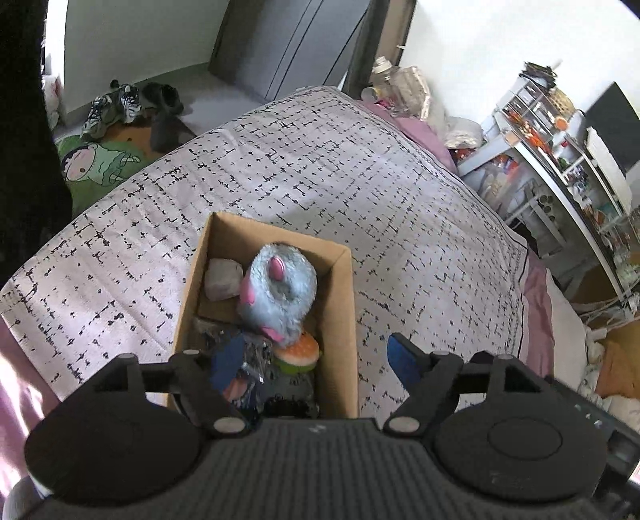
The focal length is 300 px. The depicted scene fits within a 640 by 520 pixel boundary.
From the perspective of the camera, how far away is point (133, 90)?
0.901 metres

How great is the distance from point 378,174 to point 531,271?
0.531 m

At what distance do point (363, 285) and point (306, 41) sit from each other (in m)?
1.267

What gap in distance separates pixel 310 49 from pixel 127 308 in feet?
4.449

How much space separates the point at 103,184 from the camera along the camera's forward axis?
0.785 m

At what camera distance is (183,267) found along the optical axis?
0.327 meters

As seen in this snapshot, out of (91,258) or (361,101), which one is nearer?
(91,258)

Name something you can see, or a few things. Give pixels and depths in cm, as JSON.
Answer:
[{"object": "burger-shaped soft toy", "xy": [297, 354], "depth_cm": 29.0}, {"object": "fluffy blue-grey plush toy", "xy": [279, 288], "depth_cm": 28.7}]

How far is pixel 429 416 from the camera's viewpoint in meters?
0.063

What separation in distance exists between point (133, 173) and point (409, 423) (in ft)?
3.597

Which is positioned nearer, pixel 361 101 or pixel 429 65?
pixel 361 101

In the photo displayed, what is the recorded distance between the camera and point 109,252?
0.936 ft

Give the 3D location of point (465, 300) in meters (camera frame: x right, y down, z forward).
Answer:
(0.266, 0.060, 0.485)

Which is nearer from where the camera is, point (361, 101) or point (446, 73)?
point (361, 101)

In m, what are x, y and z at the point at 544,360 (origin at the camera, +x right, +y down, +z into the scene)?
(0.507, 0.209, 0.497)

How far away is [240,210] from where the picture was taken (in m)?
0.404

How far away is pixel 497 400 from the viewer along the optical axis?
61 mm

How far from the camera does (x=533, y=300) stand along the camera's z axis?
24.52 inches
